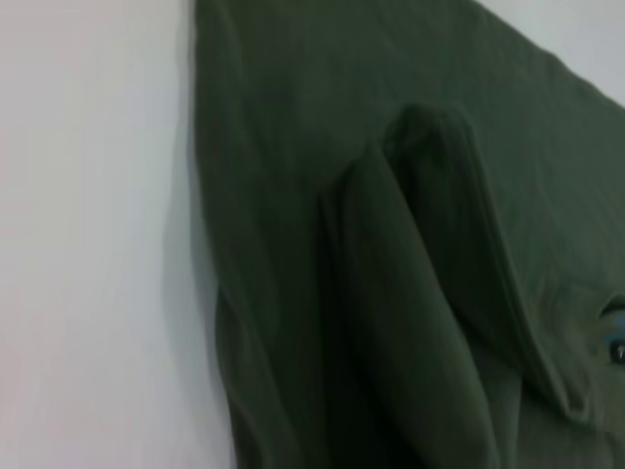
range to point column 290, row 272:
22.3 centimeters
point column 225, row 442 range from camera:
18.6 centimeters
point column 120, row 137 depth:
21.2 centimeters
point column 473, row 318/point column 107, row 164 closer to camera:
point column 107, row 164
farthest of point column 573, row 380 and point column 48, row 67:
point column 573, row 380
